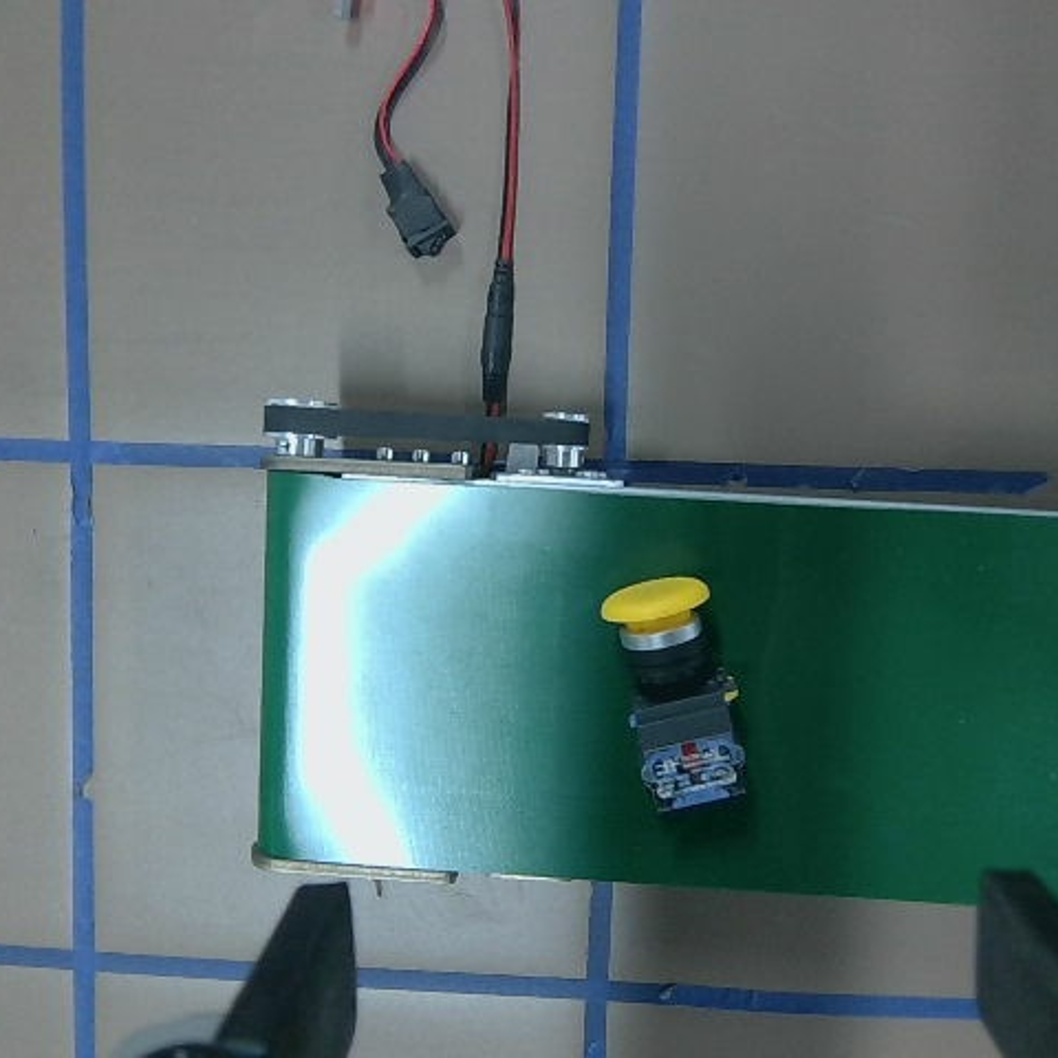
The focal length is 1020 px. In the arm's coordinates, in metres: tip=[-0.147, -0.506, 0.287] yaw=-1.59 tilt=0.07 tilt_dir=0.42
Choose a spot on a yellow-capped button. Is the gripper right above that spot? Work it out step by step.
Yellow-capped button: at (662, 605)
Going straight down, the gripper lands at: (634, 664)
Error right in the image ~ 0.010 m
Error up in the image ~ 0.022 m
Image right, in the arm's axes = (cos(yaw), sin(yaw)) = (cos(-1.59), sin(-1.59)) = (-0.019, -1.000)
Image up, in the arm's axes = (-sin(yaw), cos(yaw)) = (1.000, -0.019)
Move = error right * image right + error up * image up = 0.010 * (-0.019, -1.000) + 0.022 * (1.000, -0.019) = (0.022, -0.010) m
New position = tip + move = (-0.147, -0.506) + (0.022, -0.010) = (-0.125, -0.516) m
Distance to move = sqrt(0.022**2 + (-0.010)**2) = 0.024 m
Lined up (within 0.02 m)? 0.024 >= 0.02, so no
